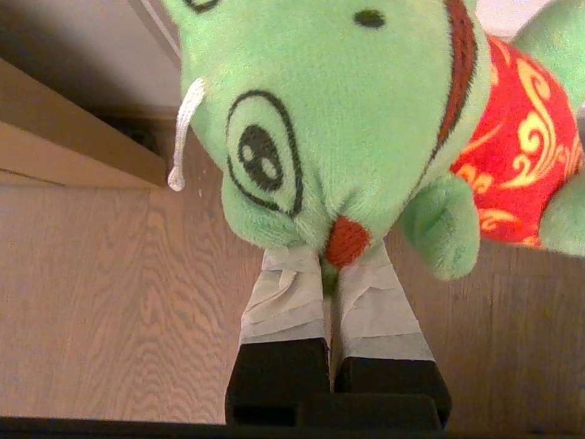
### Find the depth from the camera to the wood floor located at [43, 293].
59.5 cm

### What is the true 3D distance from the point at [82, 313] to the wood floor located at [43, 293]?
7.0 cm

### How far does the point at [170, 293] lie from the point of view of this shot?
59.0 cm

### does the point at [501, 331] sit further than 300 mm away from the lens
yes

